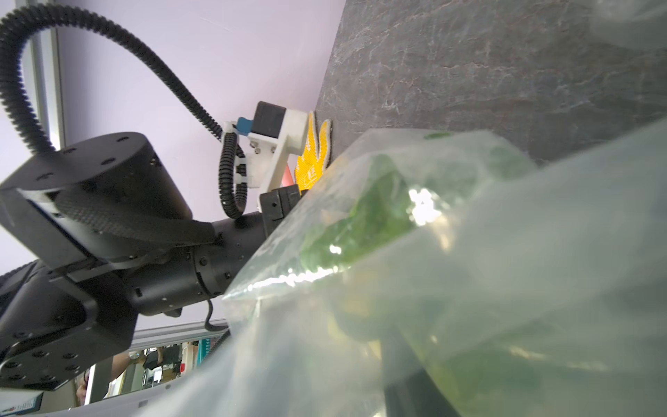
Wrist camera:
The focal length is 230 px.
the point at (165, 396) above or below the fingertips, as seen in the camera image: below
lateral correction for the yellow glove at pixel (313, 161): left
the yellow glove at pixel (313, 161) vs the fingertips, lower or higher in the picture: higher
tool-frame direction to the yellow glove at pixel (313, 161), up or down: down
